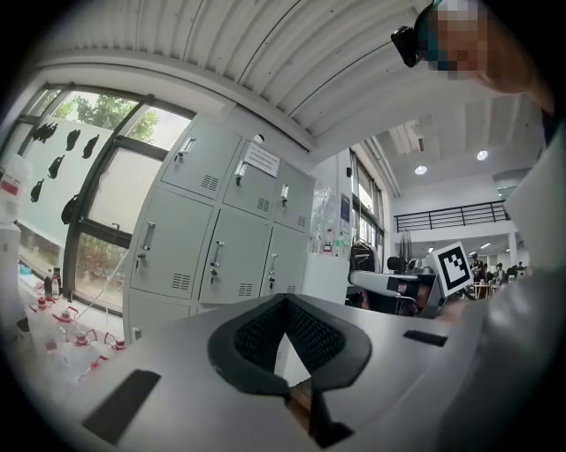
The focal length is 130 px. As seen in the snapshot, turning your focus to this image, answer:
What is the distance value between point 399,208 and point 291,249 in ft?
21.46

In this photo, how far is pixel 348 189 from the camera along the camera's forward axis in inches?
91.16

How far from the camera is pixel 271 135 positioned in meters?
1.29

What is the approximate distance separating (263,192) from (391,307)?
682mm

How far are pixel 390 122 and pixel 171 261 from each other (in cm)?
218.9

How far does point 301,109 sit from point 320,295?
1941mm

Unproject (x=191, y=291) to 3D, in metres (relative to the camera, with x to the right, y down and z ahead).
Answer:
(-0.372, 0.264, 0.456)

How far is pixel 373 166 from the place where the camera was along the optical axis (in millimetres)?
3808

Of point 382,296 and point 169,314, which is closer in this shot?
point 382,296

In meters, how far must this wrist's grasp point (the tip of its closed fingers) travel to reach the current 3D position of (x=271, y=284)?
0.65

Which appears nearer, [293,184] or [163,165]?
[163,165]

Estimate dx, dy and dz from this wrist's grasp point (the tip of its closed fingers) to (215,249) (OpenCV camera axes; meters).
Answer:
(-0.295, 0.040, 0.424)

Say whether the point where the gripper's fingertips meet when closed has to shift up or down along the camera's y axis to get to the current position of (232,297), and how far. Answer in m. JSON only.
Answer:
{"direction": "down", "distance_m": 0.272}

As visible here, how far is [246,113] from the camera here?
1.13 metres

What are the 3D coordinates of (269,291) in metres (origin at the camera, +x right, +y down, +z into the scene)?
(-0.072, 0.351, 0.687)

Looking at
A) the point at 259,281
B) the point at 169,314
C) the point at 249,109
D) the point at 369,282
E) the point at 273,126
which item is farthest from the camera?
the point at 273,126

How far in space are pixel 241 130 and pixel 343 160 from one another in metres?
2.05

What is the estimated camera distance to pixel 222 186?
56.4cm

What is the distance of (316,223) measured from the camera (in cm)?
96.0

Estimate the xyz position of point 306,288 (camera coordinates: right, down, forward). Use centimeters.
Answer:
(14.5, 36.9, 76.4)

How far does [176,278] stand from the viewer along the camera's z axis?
1.401ft

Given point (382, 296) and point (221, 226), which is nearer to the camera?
point (382, 296)

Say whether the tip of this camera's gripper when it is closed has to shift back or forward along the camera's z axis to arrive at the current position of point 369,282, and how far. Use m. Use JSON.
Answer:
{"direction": "forward", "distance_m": 0.058}

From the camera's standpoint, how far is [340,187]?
2.14m

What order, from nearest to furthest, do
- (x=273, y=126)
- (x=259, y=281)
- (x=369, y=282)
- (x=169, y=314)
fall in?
(x=369, y=282)
(x=169, y=314)
(x=259, y=281)
(x=273, y=126)

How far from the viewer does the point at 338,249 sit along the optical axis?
3.832ft

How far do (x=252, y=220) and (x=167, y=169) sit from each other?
0.45m
